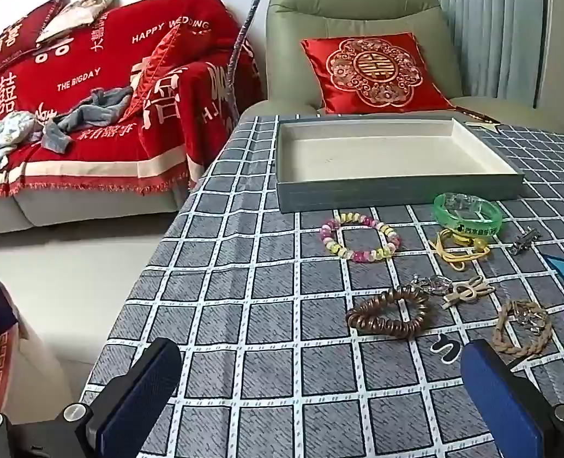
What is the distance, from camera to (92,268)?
1.19 meters

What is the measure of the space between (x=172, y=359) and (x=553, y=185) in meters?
0.51

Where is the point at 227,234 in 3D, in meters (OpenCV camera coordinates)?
(-0.055, 0.005, 0.338)

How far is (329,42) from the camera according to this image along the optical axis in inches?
40.61

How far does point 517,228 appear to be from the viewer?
0.960 ft

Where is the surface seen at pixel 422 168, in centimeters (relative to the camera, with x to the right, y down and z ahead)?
(18.0, -8.1, 40.5)

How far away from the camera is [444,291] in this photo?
0.781ft

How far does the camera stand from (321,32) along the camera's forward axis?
110.3 centimetres

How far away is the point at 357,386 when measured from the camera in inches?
7.38

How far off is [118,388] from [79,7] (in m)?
2.02

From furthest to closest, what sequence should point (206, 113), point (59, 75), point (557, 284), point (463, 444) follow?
point (59, 75)
point (206, 113)
point (557, 284)
point (463, 444)

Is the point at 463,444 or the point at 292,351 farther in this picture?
the point at 292,351

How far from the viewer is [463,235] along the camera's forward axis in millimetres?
281

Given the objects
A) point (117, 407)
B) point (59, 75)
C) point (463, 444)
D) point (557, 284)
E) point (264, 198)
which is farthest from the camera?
point (59, 75)

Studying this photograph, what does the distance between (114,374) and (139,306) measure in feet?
0.23

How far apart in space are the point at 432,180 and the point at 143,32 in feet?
5.26

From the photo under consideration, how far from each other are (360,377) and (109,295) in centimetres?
110.6

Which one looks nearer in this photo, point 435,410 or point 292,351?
point 435,410

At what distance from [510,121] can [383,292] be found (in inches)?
34.57

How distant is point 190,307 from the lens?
0.26m

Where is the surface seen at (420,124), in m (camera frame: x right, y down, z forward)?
(0.221, -0.173, 0.495)

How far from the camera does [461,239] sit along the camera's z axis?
0.28 metres

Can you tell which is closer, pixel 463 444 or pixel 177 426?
pixel 463 444
